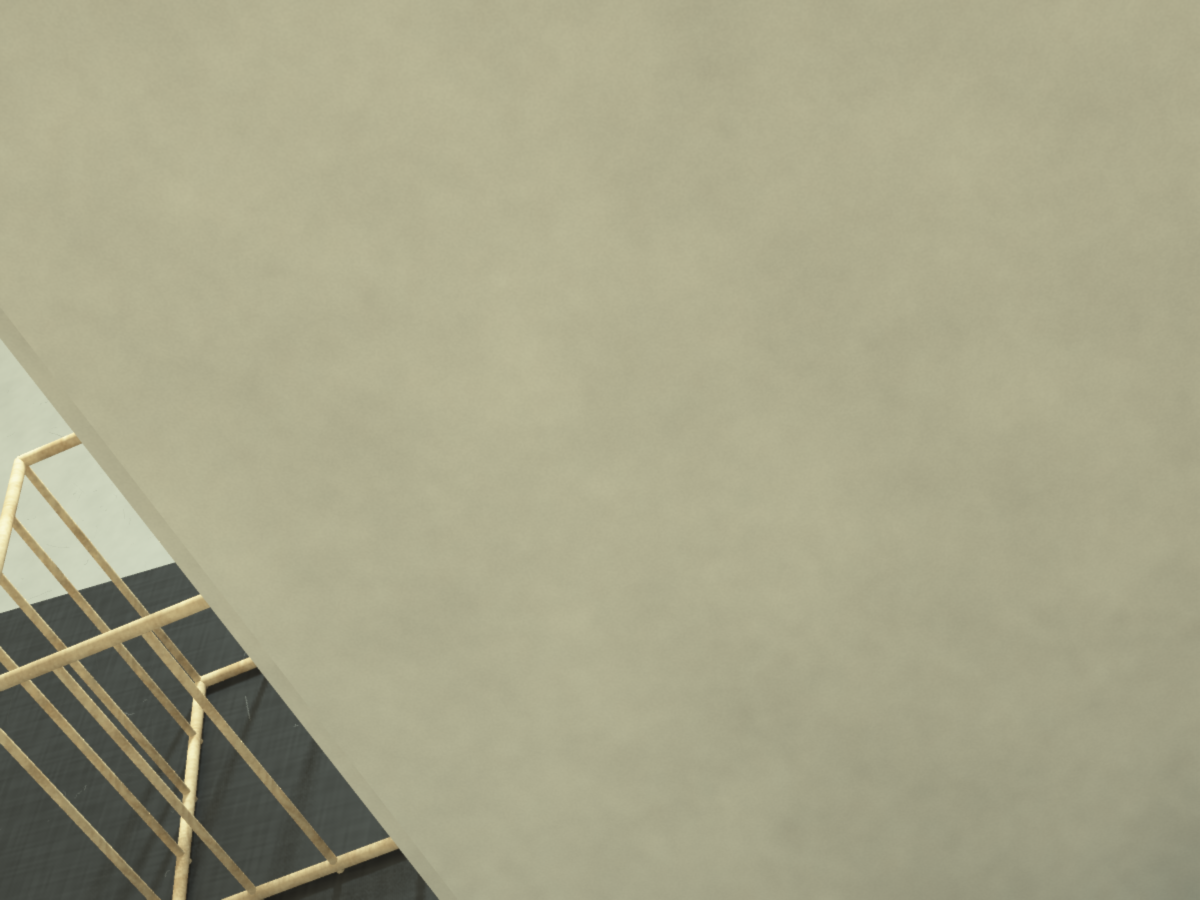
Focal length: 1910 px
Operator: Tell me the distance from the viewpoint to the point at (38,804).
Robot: 118.6 centimetres.
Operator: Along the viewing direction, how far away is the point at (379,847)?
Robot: 102.6 centimetres.
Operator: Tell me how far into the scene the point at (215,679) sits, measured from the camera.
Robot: 119.5 centimetres.
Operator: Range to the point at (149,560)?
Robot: 251.1 centimetres.
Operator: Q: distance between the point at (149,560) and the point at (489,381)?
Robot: 209.4 centimetres.
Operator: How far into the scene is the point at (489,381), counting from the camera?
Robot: 50.0 centimetres.
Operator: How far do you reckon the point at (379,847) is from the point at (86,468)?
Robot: 184.3 centimetres.
